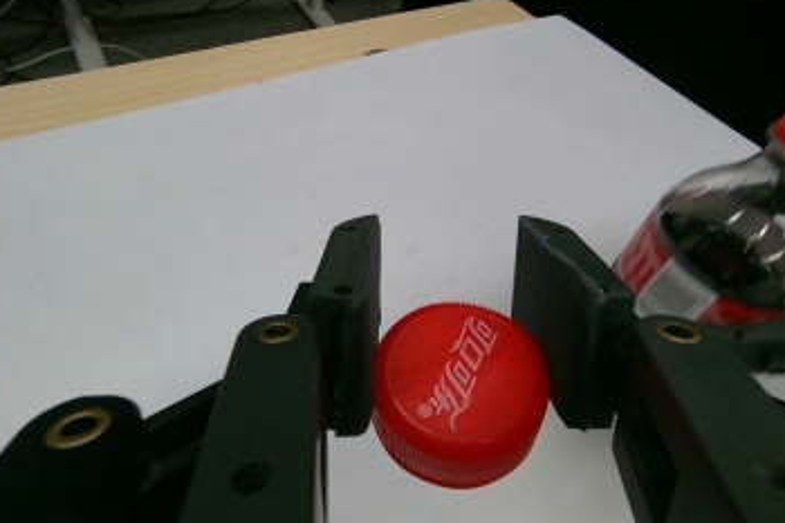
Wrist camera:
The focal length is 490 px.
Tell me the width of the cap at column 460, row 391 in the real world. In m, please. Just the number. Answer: 0.031
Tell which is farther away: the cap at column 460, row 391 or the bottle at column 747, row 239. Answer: bottle
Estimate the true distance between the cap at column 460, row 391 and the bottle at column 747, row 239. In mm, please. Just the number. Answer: 140
